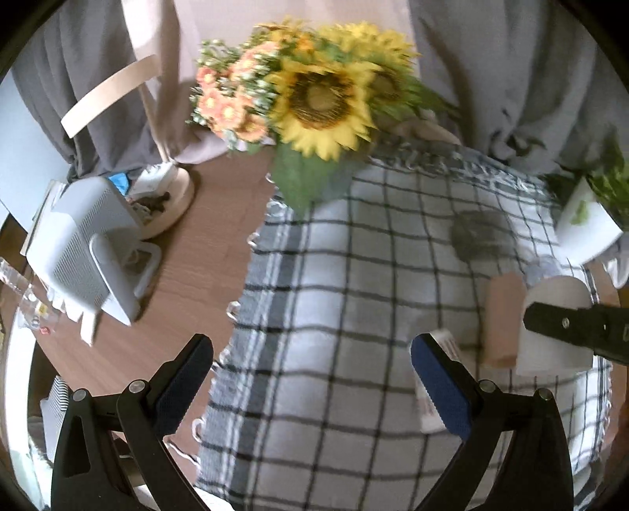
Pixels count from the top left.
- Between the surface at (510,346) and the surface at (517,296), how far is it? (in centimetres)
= 6.7
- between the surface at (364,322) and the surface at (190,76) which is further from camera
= surface at (190,76)
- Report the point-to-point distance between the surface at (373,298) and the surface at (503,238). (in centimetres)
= 27.1
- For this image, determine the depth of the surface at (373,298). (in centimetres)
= 29.0
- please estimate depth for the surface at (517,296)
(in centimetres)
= 20.8
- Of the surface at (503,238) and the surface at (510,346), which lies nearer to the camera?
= surface at (510,346)
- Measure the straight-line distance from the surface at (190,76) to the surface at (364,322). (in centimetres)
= 58.5
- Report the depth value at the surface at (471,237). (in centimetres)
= 31.2
